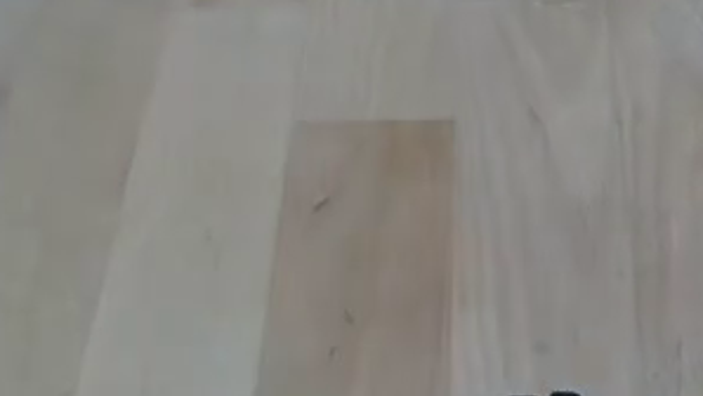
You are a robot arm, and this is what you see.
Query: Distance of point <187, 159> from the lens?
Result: From where the picture was taken, point <187, 159> is about 23.2cm away.
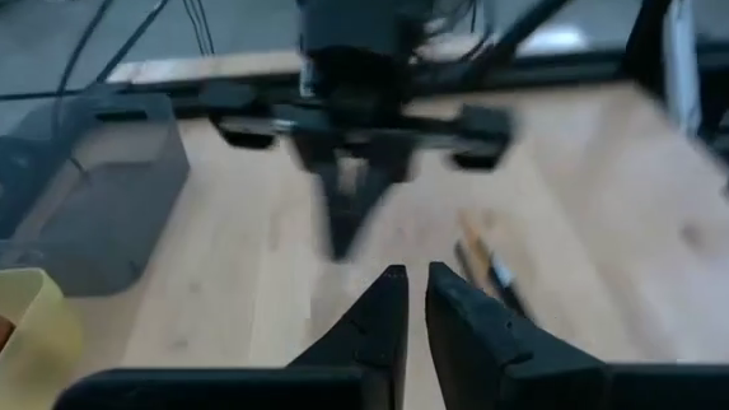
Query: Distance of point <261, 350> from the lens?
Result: From where the picture was taken, point <261, 350> is about 30.6cm away.
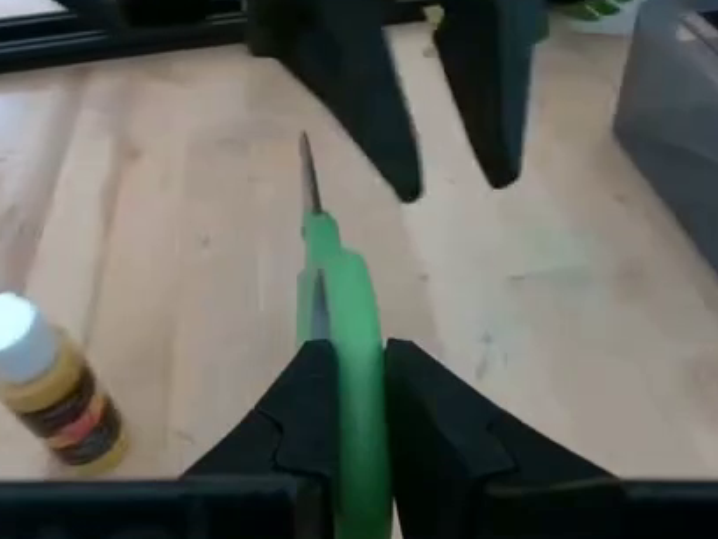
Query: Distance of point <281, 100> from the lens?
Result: From where the picture was taken, point <281, 100> is about 44.5cm away.
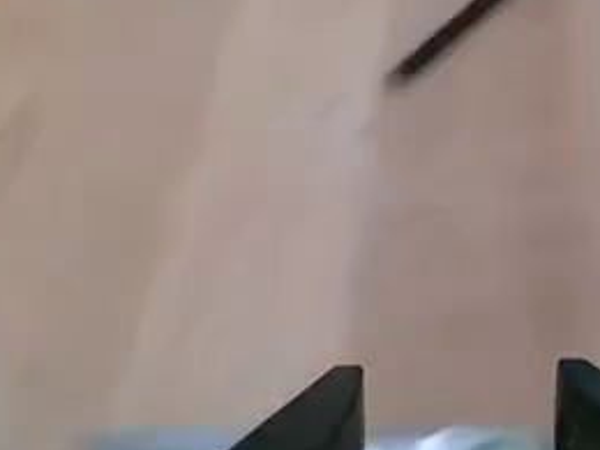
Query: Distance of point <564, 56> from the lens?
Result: From where the picture was taken, point <564, 56> is about 18.1cm away.
